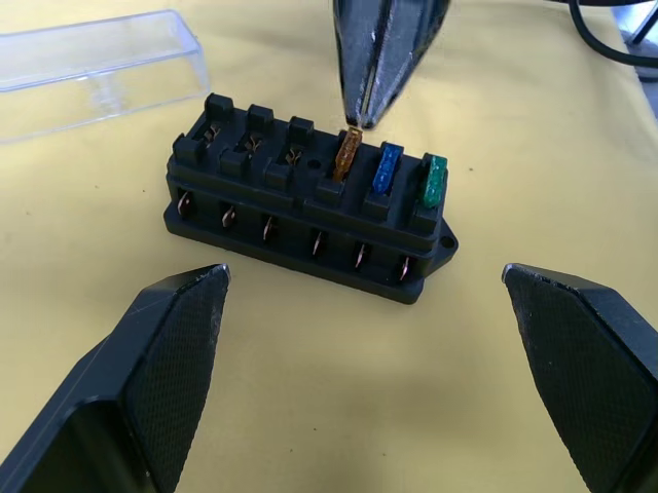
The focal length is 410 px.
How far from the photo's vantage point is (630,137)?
21.3 centimetres

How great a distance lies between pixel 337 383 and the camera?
0.401 ft

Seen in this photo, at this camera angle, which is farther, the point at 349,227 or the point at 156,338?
the point at 349,227

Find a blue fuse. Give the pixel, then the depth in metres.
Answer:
(386, 167), 0.132 metres

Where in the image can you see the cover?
(98, 73)

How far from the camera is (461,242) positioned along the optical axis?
0.526 feet

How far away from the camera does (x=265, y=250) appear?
14.2 cm

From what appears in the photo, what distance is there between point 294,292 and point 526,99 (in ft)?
0.57

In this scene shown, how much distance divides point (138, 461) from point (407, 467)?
0.07 metres

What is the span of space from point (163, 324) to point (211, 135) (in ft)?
0.30

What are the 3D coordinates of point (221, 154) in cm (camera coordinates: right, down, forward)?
(-3.5, -3.0, 13.3)

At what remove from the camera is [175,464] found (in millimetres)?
70

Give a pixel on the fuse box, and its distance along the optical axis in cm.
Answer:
(309, 221), 13.2 cm

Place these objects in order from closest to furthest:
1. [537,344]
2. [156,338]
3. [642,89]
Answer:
[156,338] → [537,344] → [642,89]

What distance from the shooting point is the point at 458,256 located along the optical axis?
157 mm

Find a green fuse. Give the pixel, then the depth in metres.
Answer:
(432, 181), 0.130 metres

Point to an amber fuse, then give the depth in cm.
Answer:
(348, 155), 13.3 cm

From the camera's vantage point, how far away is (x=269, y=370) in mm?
122

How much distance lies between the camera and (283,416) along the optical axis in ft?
0.38

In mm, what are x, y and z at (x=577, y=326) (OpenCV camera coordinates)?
(45, 15, 73)

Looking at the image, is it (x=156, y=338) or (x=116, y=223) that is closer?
(x=156, y=338)

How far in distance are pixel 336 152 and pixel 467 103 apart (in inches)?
4.16
